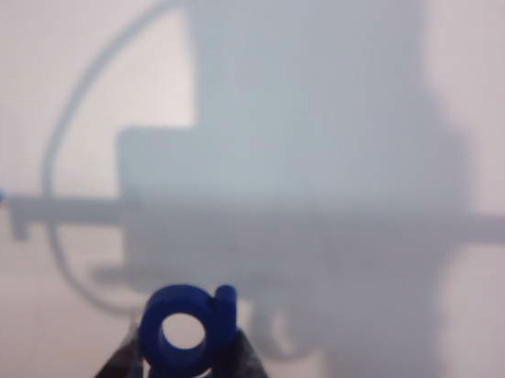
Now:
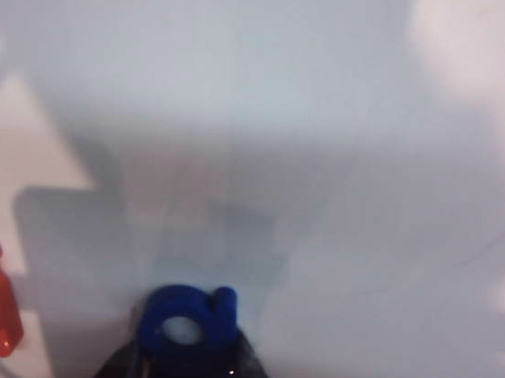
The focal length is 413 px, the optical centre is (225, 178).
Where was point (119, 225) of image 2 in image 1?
out of view
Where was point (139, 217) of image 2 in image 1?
out of view
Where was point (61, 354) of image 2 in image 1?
out of view
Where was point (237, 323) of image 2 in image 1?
moved
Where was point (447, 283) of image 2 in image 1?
out of view
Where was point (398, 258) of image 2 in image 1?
out of view
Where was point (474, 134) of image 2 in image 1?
out of view
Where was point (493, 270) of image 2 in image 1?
out of view
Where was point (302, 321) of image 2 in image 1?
out of view
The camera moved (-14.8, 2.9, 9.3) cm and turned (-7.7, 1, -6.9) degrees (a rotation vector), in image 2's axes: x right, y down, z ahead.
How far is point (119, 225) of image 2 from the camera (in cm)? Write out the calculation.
In image 1: out of view, so can't triangulate
Depth by eye ≈ 8.8 cm
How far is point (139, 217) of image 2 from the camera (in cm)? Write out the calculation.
In image 1: out of view, so can't triangulate
Depth by eye ≈ 8.7 cm
